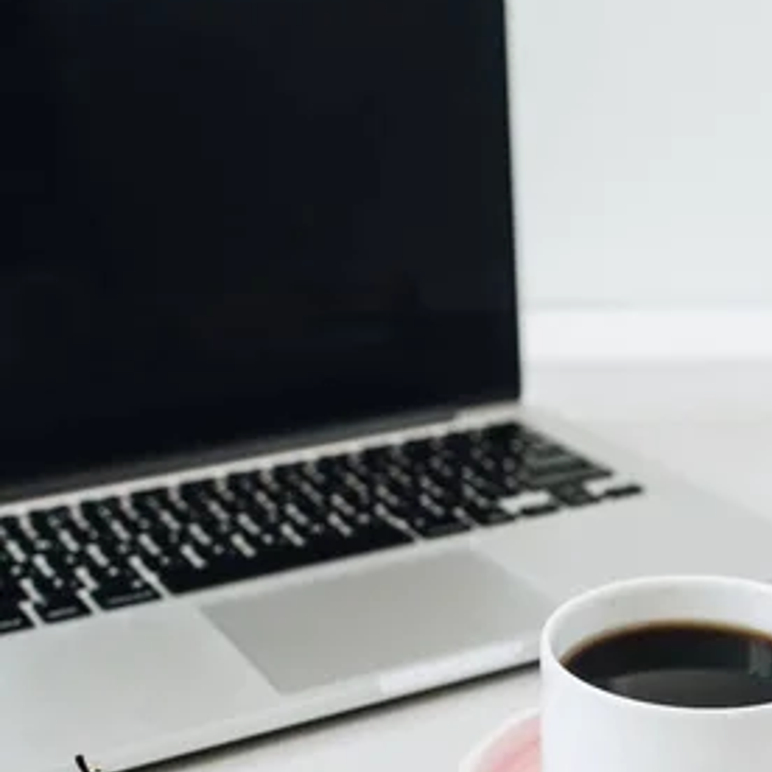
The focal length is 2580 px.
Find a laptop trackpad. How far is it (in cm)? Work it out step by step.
Position in the image: (384, 622)
Endpoints: (225, 633), (546, 611)
Size in pixels = √((546 − 225)² + (633 − 611)²) = 322 px
Actual size ≈ 11.9 cm
Distance = focal length × actual size / size in pixels = 2580 × 11.9 / 322 = 95.3 cm
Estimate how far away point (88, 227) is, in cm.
106.2
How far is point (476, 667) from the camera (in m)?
0.929
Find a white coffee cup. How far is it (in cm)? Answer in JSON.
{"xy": [714, 753], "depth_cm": 75.0}
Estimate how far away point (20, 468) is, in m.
1.066
